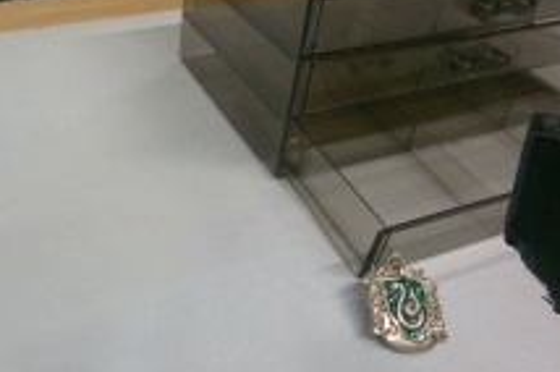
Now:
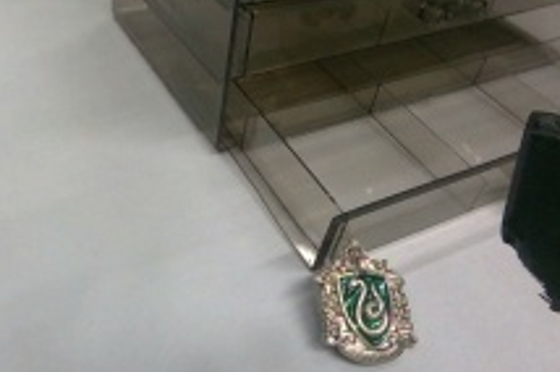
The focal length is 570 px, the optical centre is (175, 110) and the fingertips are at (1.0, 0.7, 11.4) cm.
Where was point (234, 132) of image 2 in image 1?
[290, 161]
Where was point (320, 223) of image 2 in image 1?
[366, 237]
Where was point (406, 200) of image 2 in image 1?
[438, 221]
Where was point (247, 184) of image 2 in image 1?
[302, 205]
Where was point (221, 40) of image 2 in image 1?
[282, 83]
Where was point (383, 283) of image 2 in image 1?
[419, 288]
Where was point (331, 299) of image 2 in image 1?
[376, 298]
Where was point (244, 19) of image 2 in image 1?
[305, 68]
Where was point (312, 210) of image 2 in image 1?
[359, 227]
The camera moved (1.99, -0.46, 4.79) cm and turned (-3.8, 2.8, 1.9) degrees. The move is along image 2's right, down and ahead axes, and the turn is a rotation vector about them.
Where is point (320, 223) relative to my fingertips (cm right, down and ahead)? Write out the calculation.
Same point in image 1: (366, 237)
Lens distortion: small
With the camera's turn undone = (366, 237) rotated by (3.8, -2.8, -1.9) degrees = (337, 191)
Disparity in y = 191 − 223 = -32 px
Pixels from centre = 191 − 110 = 81 px
Depth = (focal length × move down − pixels from centre × move ahead) ÷ disparity = (570 × (-0.46) − 81 × 4.79) ÷ (-32) = (-262.2 − 387.99) ÷ (-32) = -650.19 ÷ (-32) = 20.3 cm
Right of the camera = (x − centre x) × depth ÷ focal length = (320 − 175) × 20.3 ÷ 570 = 5.2 cm
Down from the camera = (y − centre y) × depth ÷ focal length = (223 − 110) × 20.3 ÷ 570 = 4.0 cm
From the fingertips = (right, down, depth) − fingertips = (5.2, 4.0, 20.3) − (1.0, 0.7, 11.4) = (4.2, 3.3, 8.9) cm
Between the fingers? no
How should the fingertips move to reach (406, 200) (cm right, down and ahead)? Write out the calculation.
Same point in image 1: (438, 221)
Lens distortion: small
With the camera's turn undone = (438, 221) rotated by (3.8, -2.8, -1.9) degrees = (405, 172)
Disparity in y = 172 − 200 = -28 px
Pixels from centre = 172 − 110 = 62 px
Depth = (focal length × move down − pixels from centre × move ahead) ÷ disparity = (570 × (-0.46) − 62 × 4.79) ÷ (-28) = (-262.2 − 296.98) ÷ (-28) = -559.18 ÷ (-28) = 20.0 cm
Right of the camera = (x − centre x) × depth ÷ focal length = (406 − 175) × 20.0 ÷ 570 = 8.1 cm
Down from the camera = (y − centre y) × depth ÷ focal length = (200 − 110) × 20.0 ÷ 570 = 3.2 cm
From the fingertips = (right, down, depth) − fingertips = (8.1, 3.2, 20.0) − (1.0, 0.7, 11.4) = (7.1, 2.5, 8.6) cm
Between the fingers? no
